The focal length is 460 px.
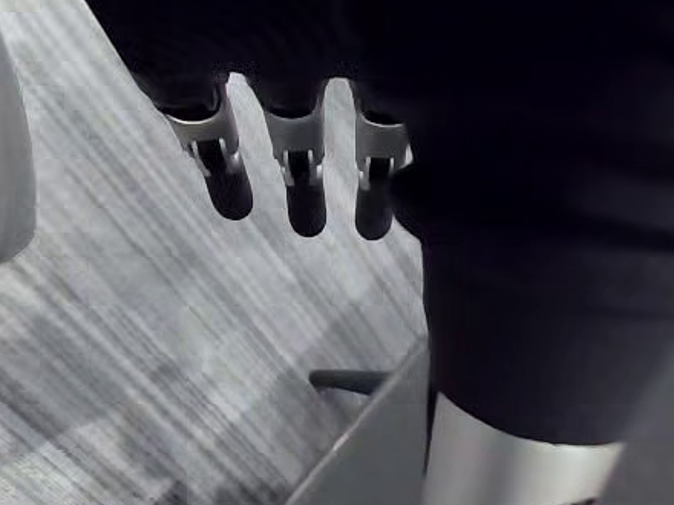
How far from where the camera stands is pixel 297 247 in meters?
0.742

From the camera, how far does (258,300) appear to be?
0.705 m

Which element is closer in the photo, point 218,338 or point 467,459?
point 467,459

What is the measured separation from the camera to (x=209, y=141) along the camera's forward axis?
0.509 ft

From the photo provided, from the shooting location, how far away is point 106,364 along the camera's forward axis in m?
0.608

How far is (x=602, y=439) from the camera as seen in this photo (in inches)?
2.50

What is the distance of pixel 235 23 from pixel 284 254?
663 mm

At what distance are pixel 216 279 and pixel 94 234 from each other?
0.155m

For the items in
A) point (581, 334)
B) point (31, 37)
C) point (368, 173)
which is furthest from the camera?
point (31, 37)

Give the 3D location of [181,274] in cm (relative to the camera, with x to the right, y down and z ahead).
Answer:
(-21.0, 3.2, 66.4)

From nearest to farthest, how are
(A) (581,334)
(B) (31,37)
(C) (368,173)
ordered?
(A) (581,334) → (C) (368,173) → (B) (31,37)

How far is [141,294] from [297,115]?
56.2 cm

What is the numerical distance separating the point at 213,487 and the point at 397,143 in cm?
64.8

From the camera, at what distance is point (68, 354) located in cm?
59.2

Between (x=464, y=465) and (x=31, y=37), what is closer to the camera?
(x=464, y=465)

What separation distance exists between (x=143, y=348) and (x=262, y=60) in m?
0.620

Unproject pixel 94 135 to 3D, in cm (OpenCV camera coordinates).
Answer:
(-29.7, -14.2, 63.3)

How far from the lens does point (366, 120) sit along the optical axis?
139 mm

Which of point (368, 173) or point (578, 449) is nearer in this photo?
point (578, 449)

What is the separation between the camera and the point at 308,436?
718mm

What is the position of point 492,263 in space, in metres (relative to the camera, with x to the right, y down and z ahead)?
(0.020, 0.001, 0.058)

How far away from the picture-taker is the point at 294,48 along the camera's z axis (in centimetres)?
7.3

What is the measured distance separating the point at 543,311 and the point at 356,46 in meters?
0.042
